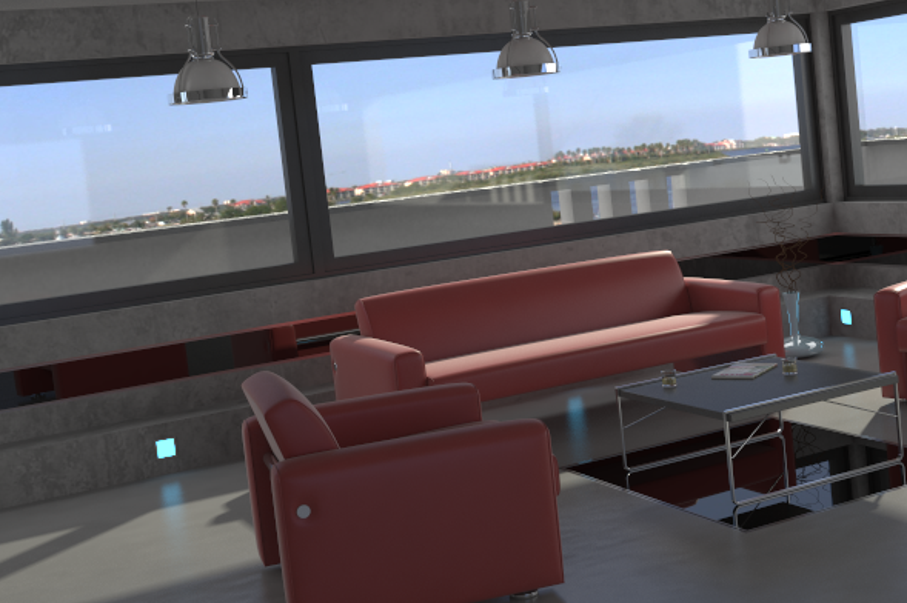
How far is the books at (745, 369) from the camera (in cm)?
702.7
